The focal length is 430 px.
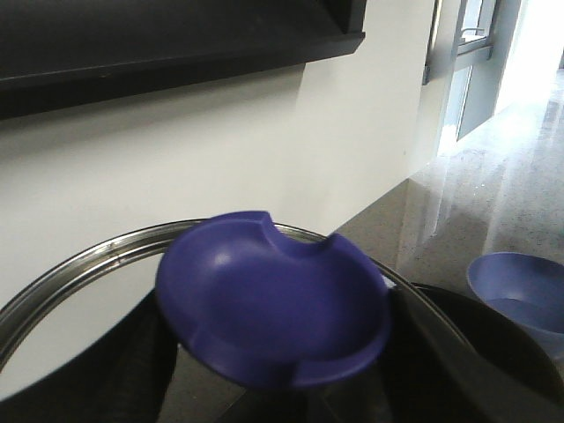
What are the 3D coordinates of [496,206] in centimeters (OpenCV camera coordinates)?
(39.7, 2.4, 81.3)

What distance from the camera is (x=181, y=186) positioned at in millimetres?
425

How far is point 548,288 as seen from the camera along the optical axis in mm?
536

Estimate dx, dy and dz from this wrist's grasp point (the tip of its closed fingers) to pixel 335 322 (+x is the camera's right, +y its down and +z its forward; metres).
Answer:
(0.013, -0.001, -0.008)

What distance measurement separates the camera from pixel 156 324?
93 mm

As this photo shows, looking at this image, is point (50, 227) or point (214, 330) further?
point (50, 227)

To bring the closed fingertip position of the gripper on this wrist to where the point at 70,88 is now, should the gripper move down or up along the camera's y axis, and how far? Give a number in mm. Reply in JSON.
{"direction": "up", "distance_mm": 92}

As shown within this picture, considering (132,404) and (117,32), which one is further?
(117,32)

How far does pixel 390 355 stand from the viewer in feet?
0.348

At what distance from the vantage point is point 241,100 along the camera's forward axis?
1.504ft

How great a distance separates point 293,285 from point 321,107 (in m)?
0.483

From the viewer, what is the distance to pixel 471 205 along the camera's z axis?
0.814 m

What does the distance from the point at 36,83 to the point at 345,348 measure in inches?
8.47

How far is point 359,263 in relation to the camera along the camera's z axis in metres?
0.120

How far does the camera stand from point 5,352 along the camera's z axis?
14.1 cm

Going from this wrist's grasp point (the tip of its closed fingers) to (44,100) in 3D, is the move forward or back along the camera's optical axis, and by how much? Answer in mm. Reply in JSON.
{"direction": "forward", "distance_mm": 123}

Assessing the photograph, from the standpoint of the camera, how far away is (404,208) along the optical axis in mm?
797

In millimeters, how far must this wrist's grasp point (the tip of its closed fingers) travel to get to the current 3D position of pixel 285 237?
26

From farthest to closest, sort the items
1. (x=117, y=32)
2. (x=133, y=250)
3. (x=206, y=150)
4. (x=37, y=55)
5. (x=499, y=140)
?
(x=499, y=140), (x=206, y=150), (x=117, y=32), (x=37, y=55), (x=133, y=250)

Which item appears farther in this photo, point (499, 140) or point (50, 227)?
point (499, 140)

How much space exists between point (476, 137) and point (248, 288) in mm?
1188

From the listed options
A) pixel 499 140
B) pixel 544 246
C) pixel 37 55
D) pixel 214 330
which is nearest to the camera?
pixel 214 330

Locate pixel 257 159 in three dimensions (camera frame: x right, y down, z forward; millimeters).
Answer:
(-29, -40, 507)

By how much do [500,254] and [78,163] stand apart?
48.7cm

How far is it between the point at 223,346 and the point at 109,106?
0.962 ft

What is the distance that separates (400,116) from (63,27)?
2.110 ft

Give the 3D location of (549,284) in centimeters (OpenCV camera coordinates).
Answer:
(32.5, 11.0, 53.5)
